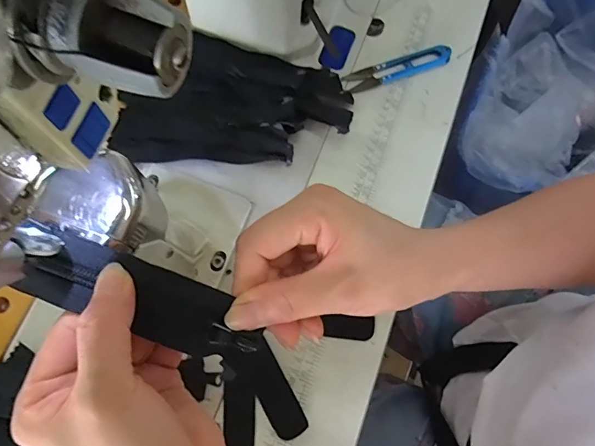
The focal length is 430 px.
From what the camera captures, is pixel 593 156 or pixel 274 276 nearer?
pixel 274 276

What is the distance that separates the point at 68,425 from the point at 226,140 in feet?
0.89

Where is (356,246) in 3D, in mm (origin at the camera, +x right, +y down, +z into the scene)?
(29, 12, 209)

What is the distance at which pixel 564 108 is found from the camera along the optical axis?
0.58m

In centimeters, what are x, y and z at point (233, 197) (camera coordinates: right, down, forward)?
(-5.9, -2.3, 39.9)

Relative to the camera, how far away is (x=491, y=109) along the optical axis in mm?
592

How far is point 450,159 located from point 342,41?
0.27 m

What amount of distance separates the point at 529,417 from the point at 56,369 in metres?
0.27

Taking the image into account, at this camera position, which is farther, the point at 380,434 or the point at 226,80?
the point at 380,434

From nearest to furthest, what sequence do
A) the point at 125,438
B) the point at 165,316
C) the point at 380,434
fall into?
the point at 125,438 < the point at 165,316 < the point at 380,434

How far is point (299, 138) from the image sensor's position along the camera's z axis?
42.5 centimetres

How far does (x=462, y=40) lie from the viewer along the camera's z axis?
438 mm

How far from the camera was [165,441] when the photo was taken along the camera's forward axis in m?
0.18

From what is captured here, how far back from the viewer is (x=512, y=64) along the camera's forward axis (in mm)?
646

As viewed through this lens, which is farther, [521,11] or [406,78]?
[521,11]

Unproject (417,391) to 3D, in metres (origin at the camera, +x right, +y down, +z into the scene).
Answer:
(0.163, 0.227, 0.569)

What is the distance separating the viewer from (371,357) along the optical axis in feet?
1.15

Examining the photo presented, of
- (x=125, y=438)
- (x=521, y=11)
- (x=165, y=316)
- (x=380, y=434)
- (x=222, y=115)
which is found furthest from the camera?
(x=521, y=11)

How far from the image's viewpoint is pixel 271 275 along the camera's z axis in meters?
0.22

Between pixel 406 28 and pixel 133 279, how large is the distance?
398mm

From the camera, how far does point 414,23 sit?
1.503ft

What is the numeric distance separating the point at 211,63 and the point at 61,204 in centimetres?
26.0

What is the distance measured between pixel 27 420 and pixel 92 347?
0.153ft
